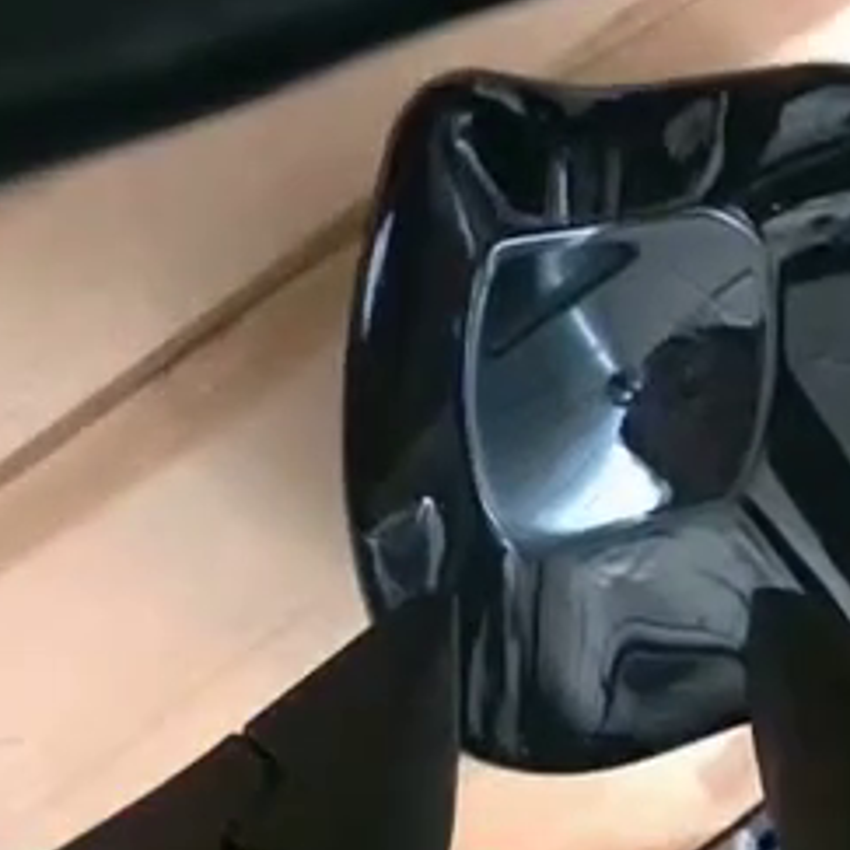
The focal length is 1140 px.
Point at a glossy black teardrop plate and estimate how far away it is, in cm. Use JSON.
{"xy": [683, 302], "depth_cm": 11.2}
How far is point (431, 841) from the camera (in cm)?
8.8
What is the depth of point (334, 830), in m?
0.062
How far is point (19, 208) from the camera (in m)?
0.107
